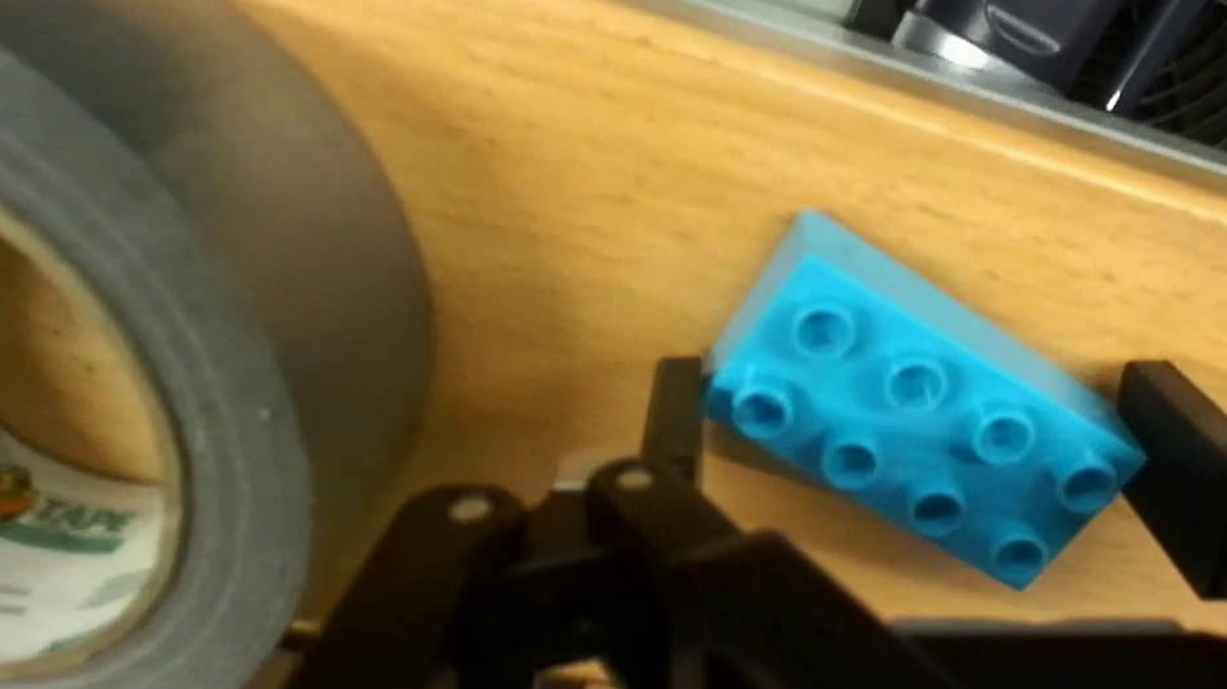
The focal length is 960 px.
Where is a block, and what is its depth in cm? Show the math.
Position in the image: (910, 414)
Edges: (861, 506), (984, 319)
Apparent span = √((984 - 861)² + (506 - 319)²) = 224 px
Real span ≈ 3.6 cm
Distance from the camera = focal length · real span / apparent span = 960 · 3.6 / 224 = 15.4 cm
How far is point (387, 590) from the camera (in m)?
0.097
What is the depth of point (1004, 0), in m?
0.239
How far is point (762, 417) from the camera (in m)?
0.150
